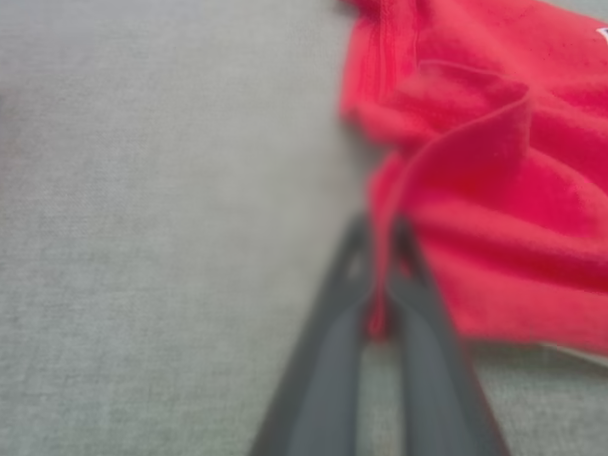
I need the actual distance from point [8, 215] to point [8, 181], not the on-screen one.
1.7 centimeters
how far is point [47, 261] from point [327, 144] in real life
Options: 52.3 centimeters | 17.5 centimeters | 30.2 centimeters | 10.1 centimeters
10.1 centimeters
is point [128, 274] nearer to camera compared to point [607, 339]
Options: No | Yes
No
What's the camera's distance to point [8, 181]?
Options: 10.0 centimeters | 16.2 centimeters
16.2 centimeters
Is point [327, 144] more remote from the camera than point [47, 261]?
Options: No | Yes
Yes
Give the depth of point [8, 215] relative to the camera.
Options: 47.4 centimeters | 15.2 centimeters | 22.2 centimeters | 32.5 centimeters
15.2 centimeters
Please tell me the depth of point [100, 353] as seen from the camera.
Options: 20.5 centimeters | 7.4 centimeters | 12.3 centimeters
12.3 centimeters
